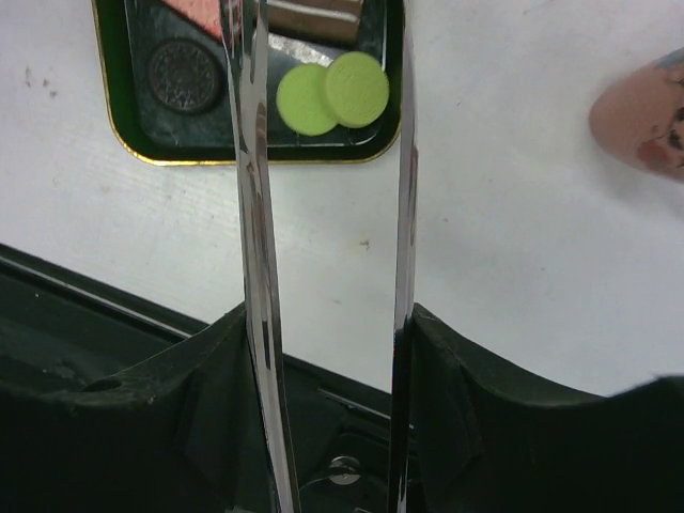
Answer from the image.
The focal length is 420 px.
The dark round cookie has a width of 4.5 centimeters.
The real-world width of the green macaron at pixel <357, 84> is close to 4.1 centimeters.
